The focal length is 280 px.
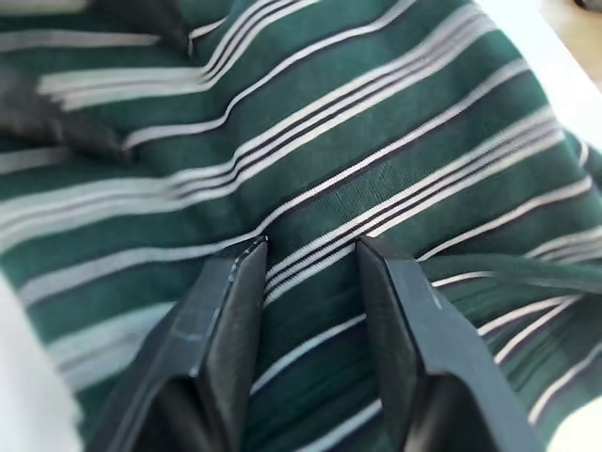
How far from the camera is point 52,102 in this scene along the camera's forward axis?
86mm

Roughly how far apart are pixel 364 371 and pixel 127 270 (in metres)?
0.073

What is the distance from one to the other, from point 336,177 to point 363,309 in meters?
0.045

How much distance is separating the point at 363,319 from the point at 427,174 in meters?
0.056

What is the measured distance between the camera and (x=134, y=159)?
0.096 m

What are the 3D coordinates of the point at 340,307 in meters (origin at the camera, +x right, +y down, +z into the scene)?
(0.011, 0.022, 0.092)

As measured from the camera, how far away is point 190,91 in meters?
0.107

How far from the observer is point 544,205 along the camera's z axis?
9.5 cm

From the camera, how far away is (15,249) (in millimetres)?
75

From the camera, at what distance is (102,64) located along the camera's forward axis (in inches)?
3.84

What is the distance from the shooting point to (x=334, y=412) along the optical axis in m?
0.080

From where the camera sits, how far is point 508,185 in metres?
0.098

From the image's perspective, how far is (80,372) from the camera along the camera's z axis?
0.231 ft

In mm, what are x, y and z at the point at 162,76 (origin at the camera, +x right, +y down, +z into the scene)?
(-52, -59, 104)

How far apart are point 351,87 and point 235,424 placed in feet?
0.350

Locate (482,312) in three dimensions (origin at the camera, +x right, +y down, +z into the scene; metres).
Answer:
(0.057, 0.024, 0.093)

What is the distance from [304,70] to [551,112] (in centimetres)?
8.5

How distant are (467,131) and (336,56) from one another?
2.12 inches
